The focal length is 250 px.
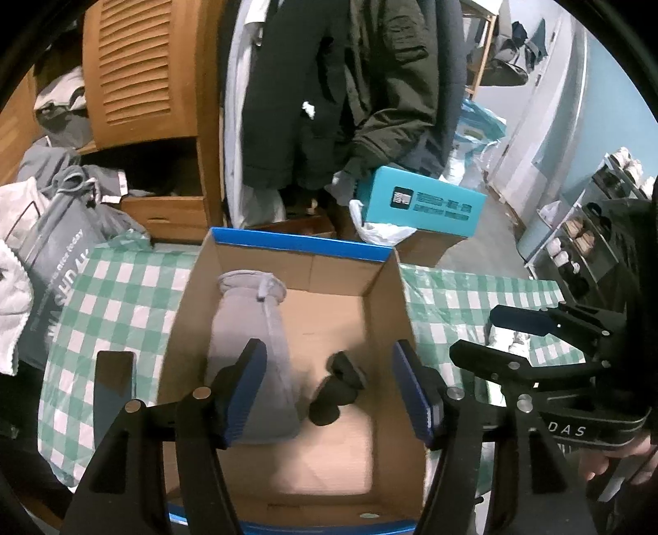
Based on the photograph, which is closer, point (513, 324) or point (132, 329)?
point (513, 324)

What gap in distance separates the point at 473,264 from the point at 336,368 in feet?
3.440

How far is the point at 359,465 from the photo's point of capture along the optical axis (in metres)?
0.236

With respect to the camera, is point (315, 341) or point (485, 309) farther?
point (485, 309)

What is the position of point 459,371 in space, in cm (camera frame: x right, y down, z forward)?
(20.5, 14.6, 33.5)

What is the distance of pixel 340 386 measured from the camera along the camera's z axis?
0.260 meters

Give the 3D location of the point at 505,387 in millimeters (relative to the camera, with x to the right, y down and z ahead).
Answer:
(90, 55, 95)

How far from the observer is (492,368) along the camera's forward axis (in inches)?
4.33

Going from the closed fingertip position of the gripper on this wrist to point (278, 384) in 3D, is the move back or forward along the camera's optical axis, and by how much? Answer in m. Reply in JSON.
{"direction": "forward", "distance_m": 0.124}

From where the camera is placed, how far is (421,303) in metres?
0.390

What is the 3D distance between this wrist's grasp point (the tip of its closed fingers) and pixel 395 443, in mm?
169

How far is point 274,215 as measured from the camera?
82.6cm

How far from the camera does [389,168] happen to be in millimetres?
499

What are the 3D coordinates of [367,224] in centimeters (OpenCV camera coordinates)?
(9.3, -12.4, 56.9)

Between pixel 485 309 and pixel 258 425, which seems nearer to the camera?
pixel 258 425

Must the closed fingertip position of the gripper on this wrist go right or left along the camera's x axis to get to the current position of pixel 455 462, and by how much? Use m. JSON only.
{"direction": "right", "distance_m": 0.033}

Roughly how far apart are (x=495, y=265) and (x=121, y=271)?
1447 millimetres

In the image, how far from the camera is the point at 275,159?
0.497 metres

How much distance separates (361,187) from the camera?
1.905 ft

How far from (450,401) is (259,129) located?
21.72 inches

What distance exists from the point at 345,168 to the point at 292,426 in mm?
526

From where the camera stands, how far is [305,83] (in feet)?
1.340

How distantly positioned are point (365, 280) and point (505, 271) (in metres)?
1.160

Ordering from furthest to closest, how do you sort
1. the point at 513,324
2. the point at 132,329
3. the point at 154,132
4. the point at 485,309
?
the point at 154,132 → the point at 485,309 → the point at 132,329 → the point at 513,324

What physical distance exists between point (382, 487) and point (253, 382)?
0.238 m

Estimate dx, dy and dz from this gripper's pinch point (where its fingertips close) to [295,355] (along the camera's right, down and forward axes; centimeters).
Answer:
(-4.1, 6.5, 18.0)

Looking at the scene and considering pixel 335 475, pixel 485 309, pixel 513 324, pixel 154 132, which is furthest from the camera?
pixel 154 132
